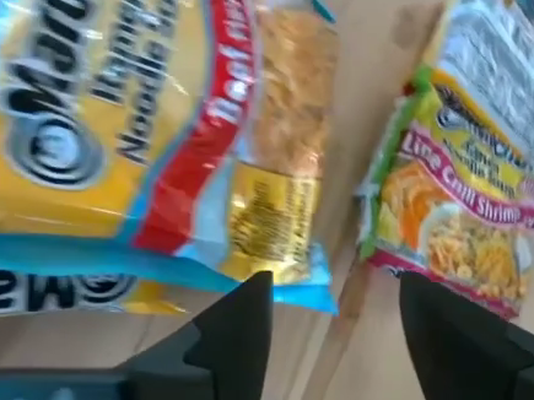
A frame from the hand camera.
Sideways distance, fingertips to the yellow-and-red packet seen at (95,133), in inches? 2.7in left, more or less.
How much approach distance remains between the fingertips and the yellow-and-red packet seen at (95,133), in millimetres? 13mm more.
